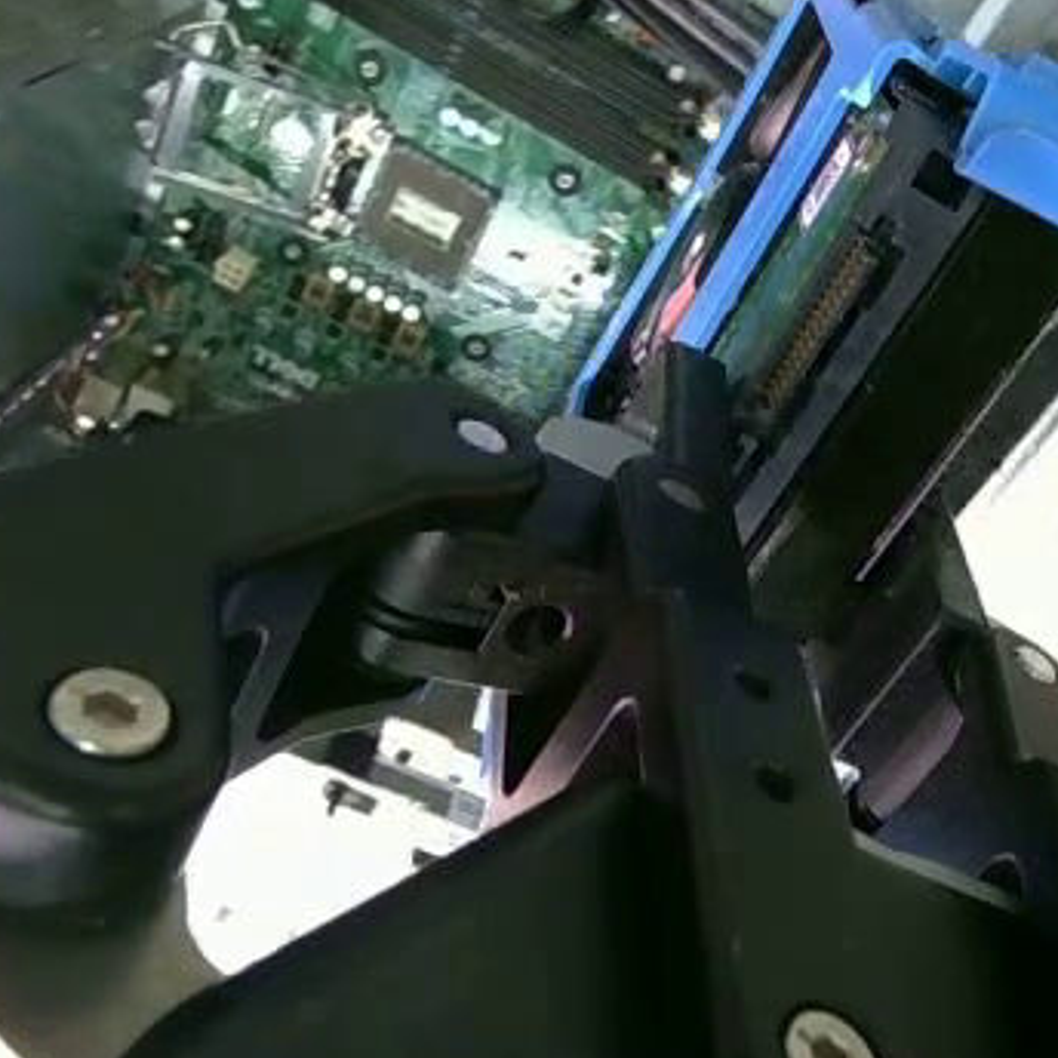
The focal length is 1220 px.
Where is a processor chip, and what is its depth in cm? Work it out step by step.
Pixel: (425, 216)
Edge pixels: (373, 189), (478, 241)
Apparent span = √((478 - 373)² + (241 - 189)²) = 117 px
Actual span ≈ 4.1 cm
Distance = focal length · actual span / apparent span = 1220 · 4.1 / 117 = 42.8 cm
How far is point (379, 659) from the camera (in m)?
0.106
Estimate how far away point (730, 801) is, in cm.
7.8
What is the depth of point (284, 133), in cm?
42.2
